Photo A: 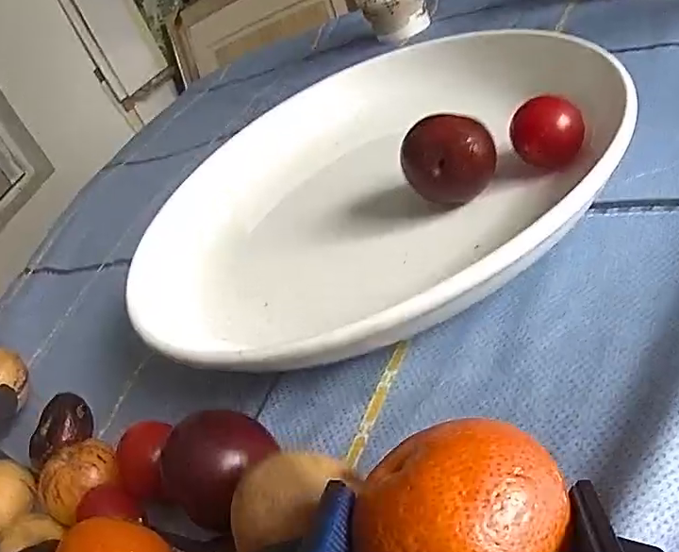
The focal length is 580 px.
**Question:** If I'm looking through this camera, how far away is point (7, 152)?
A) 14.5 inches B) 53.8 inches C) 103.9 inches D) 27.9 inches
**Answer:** B)

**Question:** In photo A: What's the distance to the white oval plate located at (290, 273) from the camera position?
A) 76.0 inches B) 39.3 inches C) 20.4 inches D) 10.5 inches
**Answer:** D)

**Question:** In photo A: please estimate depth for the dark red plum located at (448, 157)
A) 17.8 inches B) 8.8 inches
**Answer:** B)

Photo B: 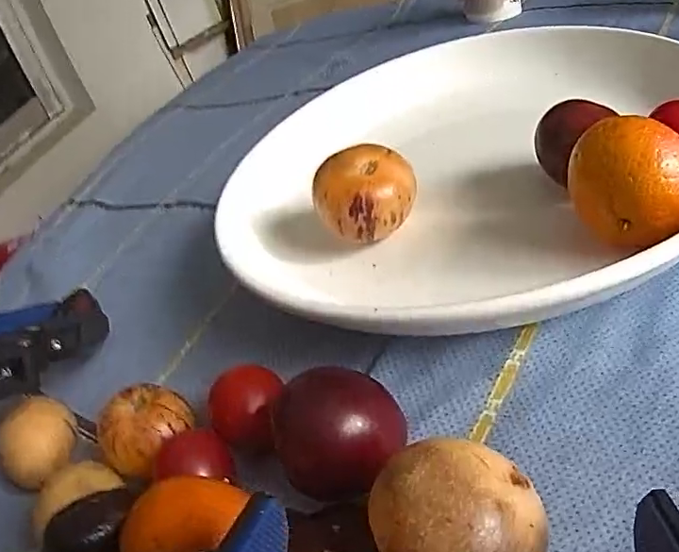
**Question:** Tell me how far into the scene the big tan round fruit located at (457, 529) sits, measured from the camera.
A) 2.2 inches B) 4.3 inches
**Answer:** B)

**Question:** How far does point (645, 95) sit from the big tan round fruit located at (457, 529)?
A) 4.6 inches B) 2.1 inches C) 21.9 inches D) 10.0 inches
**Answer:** D)

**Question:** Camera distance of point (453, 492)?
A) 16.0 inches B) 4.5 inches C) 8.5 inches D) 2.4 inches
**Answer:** B)

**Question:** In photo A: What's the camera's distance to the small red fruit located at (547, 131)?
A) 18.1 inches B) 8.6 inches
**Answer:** B)

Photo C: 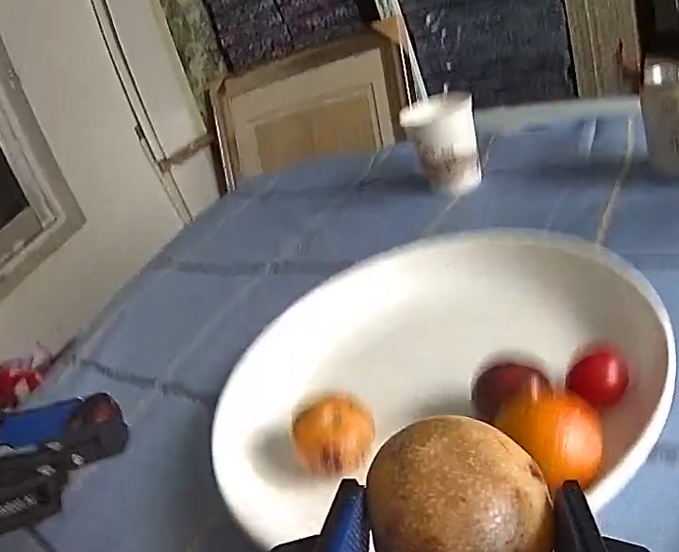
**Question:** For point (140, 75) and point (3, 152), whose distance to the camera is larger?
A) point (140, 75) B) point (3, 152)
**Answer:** A)

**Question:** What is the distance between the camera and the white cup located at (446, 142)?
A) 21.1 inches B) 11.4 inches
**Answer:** A)

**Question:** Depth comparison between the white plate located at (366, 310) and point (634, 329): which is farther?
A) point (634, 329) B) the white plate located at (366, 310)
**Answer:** B)

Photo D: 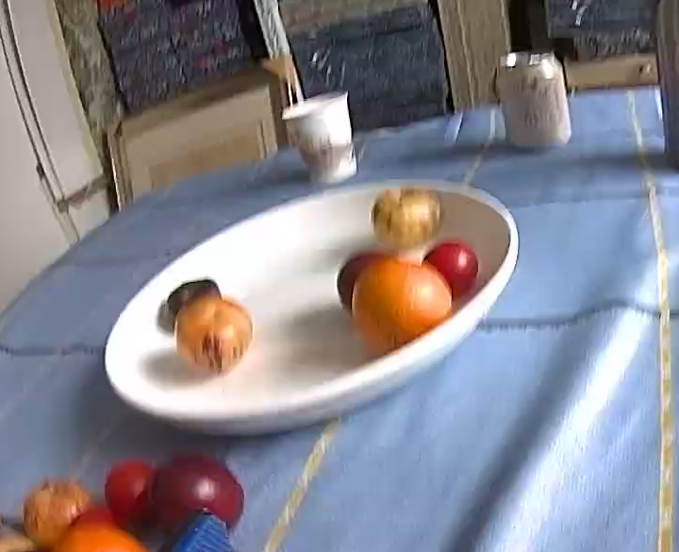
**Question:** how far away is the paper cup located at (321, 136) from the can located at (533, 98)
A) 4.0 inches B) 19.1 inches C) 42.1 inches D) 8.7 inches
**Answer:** D)

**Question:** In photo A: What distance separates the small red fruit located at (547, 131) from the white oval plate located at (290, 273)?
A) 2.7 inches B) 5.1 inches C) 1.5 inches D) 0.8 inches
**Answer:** B)

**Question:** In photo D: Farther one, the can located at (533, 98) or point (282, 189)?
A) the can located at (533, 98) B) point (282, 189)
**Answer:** B)

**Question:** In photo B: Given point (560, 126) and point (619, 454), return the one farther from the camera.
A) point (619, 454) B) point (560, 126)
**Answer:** B)

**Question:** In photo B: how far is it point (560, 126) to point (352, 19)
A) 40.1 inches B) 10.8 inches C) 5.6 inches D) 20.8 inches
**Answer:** D)

